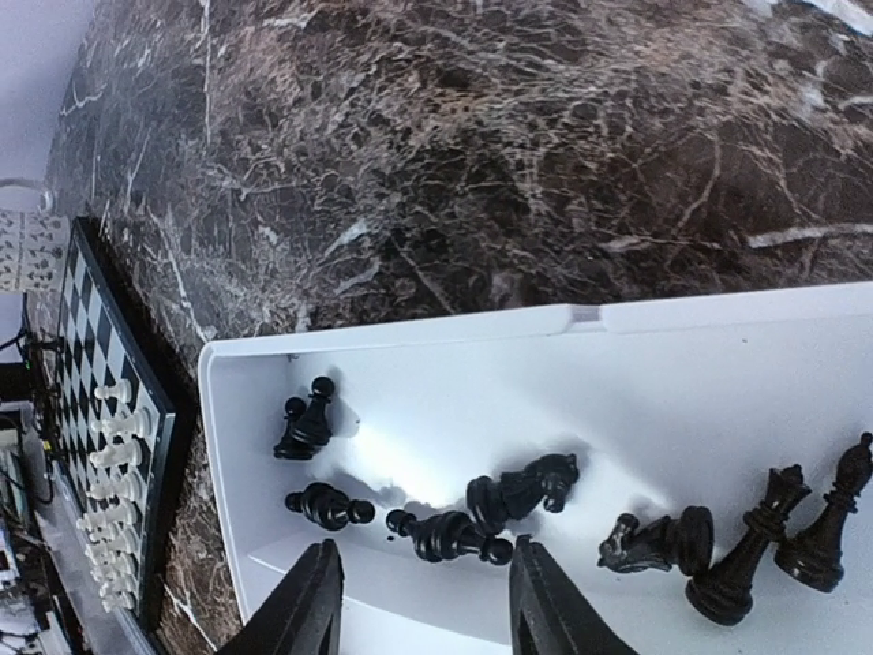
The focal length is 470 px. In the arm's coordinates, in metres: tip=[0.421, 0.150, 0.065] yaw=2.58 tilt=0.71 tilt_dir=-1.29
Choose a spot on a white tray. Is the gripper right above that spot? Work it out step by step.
White tray: at (684, 396)
Spot straight below the gripper: (484, 521)
Gap right in the image ≈ 0.049 m
Gap up in the image ≈ 0.034 m
Image right, in the arm's axes = (cos(yaw), sin(yaw)) = (cos(2.58), sin(2.58)) = (-0.846, 0.533)
Image up, in the arm's axes = (-sin(yaw), cos(yaw)) = (-0.533, -0.846)
Move = gap right * image right + gap up * image up = 0.049 * (-0.846, 0.533) + 0.034 * (-0.533, -0.846) = (-0.060, -0.003) m
Target = tip + move = (0.421, 0.150) + (-0.060, -0.003) = (0.361, 0.147) m
Distance to move = sqrt((-0.060)^2 + (-0.003)^2) = 0.060 m
Lined up (within 0.02 m)? 0.060 >= 0.02, so no
